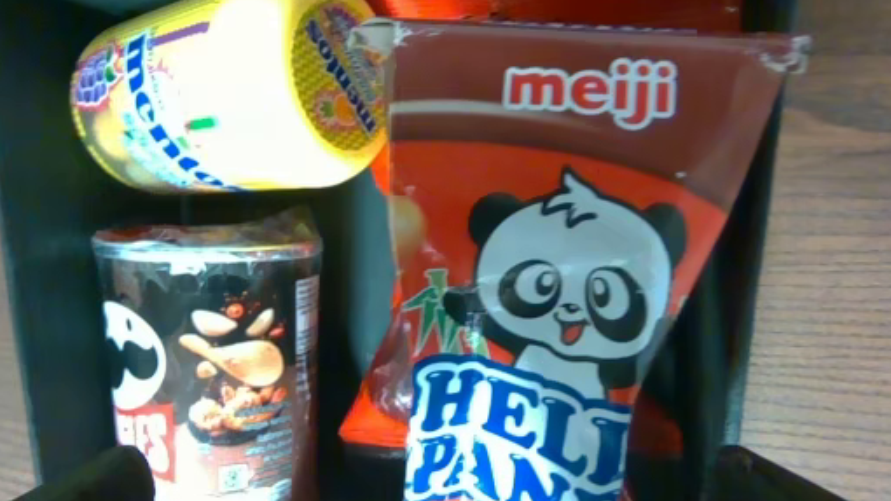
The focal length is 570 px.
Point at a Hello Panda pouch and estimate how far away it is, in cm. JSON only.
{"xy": [577, 131], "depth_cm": 8.0}
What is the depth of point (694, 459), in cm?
13.7
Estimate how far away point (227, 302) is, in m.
0.165
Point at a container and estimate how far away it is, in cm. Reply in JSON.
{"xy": [208, 287], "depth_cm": 16.2}
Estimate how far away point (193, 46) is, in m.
0.138
